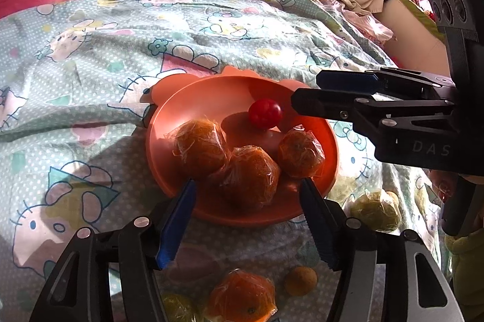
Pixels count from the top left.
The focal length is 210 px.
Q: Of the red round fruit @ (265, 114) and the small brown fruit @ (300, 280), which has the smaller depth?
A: The small brown fruit.
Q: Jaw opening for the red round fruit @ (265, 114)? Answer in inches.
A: About 1.2 inches.
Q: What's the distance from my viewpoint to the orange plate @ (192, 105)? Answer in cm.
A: About 17.5 centimetres.
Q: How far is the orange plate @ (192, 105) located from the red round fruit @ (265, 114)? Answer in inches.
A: About 2.5 inches.
